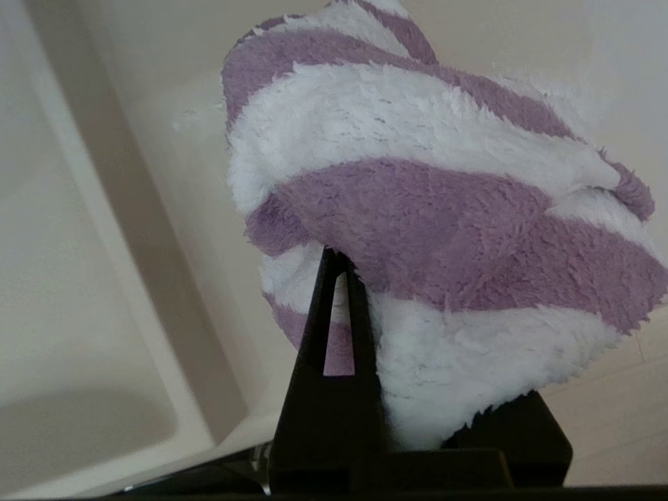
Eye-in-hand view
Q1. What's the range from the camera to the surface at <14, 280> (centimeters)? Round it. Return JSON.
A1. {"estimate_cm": 37}

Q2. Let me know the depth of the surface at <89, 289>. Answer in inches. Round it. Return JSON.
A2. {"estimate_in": 14}

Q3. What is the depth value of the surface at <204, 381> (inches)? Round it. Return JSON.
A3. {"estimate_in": 12}

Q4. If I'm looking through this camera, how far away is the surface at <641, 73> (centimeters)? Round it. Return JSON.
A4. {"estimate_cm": 27}

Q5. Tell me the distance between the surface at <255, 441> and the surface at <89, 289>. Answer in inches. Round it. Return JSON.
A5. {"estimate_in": 7}

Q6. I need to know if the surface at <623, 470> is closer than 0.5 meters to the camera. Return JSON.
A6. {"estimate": false}

